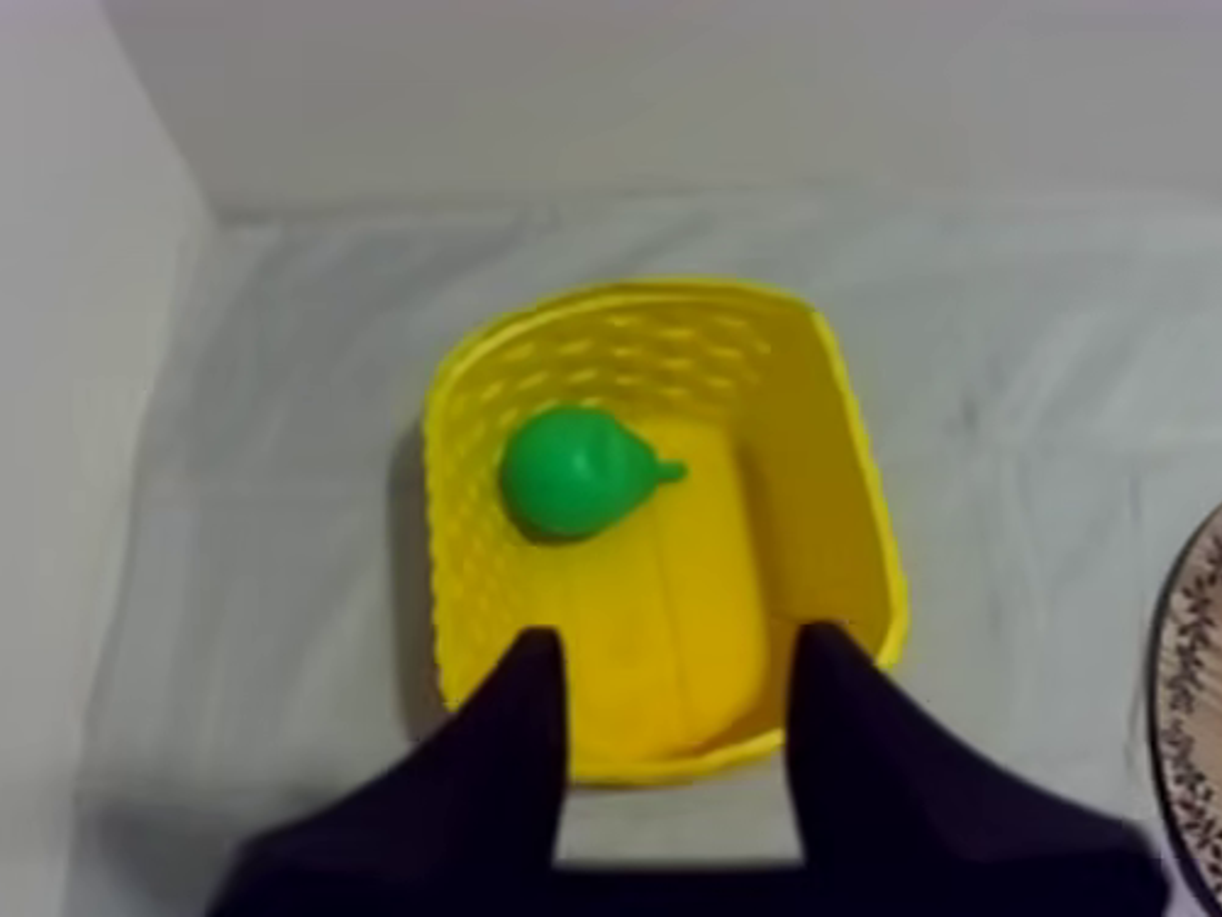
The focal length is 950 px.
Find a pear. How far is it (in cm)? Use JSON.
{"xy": [576, 471], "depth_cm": 48.2}
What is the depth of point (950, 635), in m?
0.476
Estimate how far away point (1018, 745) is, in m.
0.445
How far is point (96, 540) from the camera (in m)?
0.508
